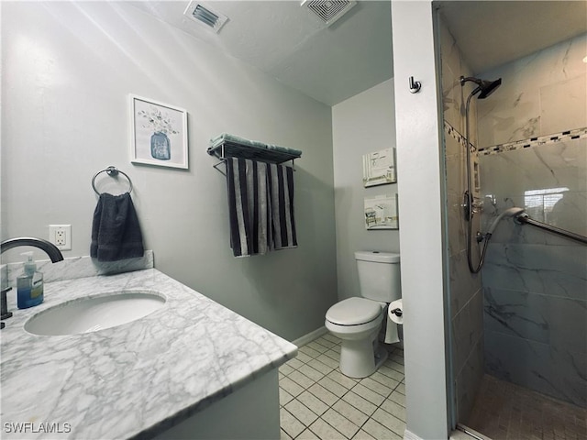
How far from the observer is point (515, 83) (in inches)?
58.9

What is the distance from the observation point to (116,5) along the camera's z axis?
1.24m

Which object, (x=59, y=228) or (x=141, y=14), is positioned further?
(x=141, y=14)

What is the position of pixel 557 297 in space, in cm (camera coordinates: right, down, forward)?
(157, 46, 137)

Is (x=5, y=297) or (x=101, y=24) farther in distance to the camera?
(x=101, y=24)

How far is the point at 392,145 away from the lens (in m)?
1.95

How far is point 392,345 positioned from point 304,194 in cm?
150

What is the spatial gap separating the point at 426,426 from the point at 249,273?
1282mm

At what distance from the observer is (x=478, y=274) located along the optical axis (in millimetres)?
1527

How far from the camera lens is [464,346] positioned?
4.03ft

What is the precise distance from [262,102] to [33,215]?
5.08ft

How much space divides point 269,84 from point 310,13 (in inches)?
25.5

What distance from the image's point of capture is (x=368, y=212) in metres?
2.09

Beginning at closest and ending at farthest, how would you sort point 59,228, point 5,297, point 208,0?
1. point 5,297
2. point 59,228
3. point 208,0

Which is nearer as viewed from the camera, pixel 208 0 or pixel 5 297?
pixel 5 297

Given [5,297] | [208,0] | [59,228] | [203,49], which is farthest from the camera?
[203,49]

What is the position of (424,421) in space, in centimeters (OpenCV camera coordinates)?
(60, 92, 105)

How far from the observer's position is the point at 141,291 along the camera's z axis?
93 cm

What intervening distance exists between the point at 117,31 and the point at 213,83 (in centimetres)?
53

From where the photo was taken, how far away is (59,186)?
107 cm

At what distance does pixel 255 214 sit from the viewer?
163 centimetres

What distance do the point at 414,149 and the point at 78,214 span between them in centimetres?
163

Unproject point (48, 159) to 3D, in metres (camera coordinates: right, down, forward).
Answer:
(-1.12, -0.28, 1.05)
